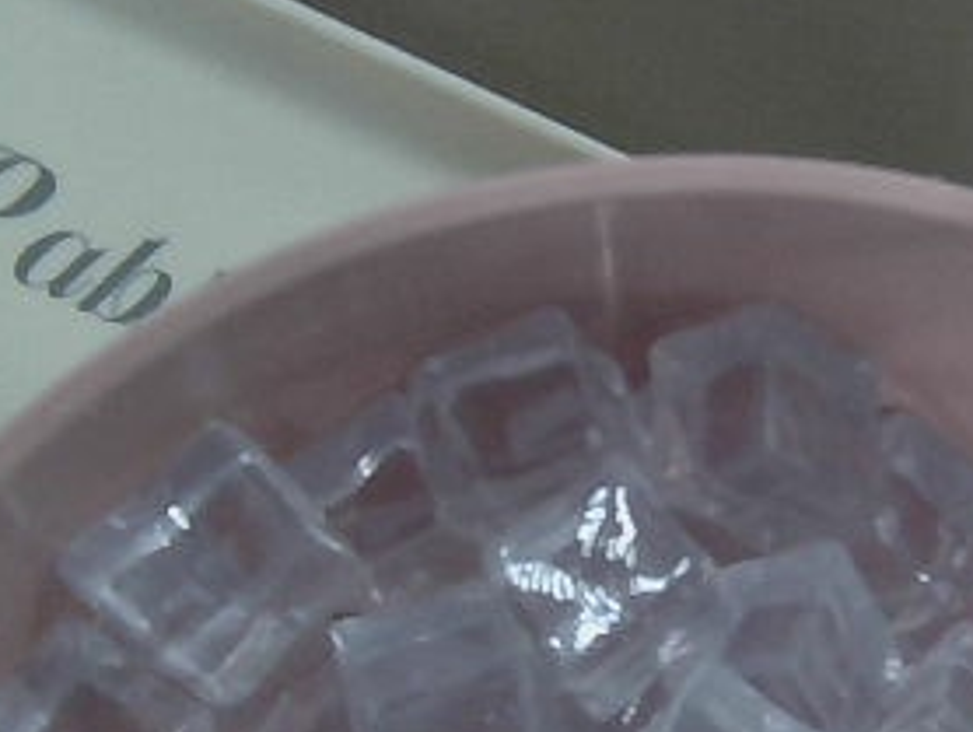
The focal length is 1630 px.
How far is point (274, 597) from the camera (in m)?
0.186
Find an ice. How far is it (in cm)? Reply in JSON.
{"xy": [215, 565], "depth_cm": 18.3}
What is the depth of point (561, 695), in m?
0.194
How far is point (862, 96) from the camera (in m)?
0.254
